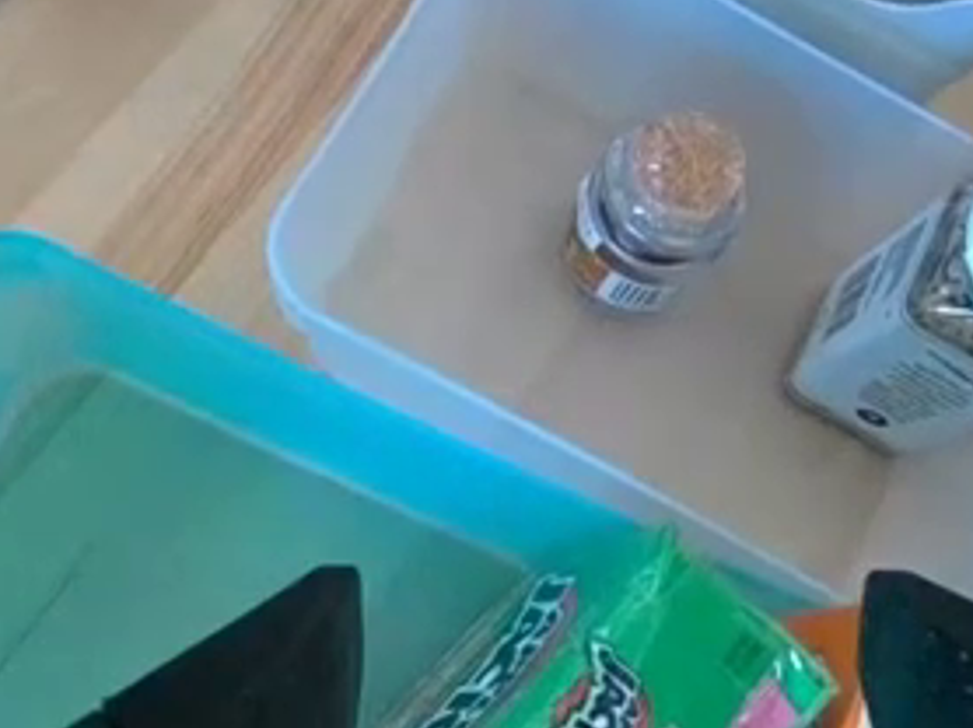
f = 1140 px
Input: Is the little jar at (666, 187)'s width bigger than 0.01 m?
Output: Yes.
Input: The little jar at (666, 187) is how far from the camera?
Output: 28 cm.
